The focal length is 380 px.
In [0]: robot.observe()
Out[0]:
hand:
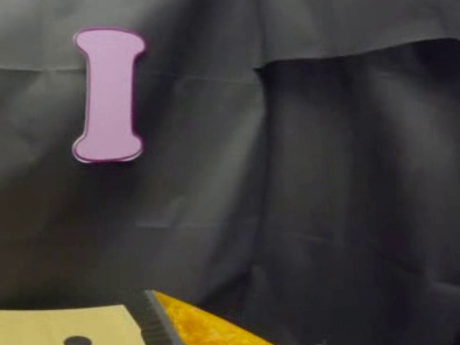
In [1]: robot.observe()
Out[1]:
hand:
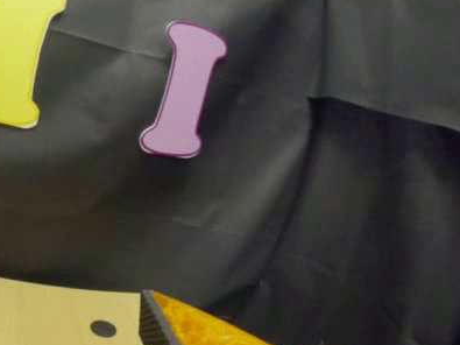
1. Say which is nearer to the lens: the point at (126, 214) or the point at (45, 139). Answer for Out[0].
The point at (45, 139).
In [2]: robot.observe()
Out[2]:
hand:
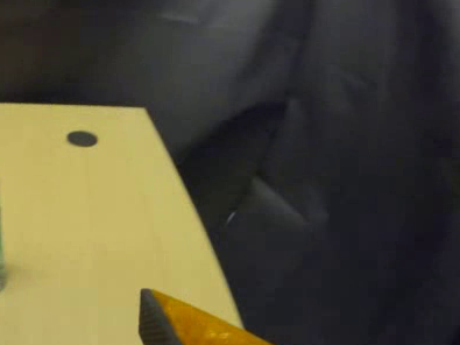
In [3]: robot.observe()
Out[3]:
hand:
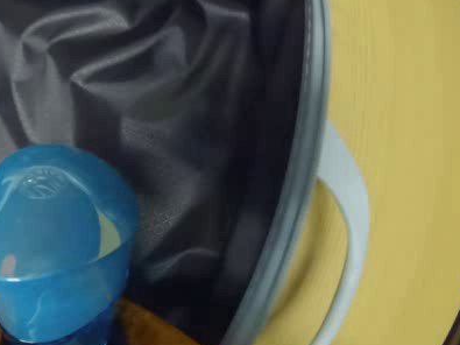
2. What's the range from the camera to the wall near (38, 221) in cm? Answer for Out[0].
75.2cm.
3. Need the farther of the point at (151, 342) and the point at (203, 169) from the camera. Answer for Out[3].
The point at (203, 169).
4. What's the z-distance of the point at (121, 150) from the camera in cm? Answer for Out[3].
19.0cm.
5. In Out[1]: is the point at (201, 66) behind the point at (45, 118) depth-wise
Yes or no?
Yes.
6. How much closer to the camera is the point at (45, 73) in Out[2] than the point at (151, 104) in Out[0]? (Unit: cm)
15.5cm.
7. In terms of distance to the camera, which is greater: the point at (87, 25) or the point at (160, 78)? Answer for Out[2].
The point at (160, 78).
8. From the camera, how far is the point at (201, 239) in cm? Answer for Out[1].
98.3cm.
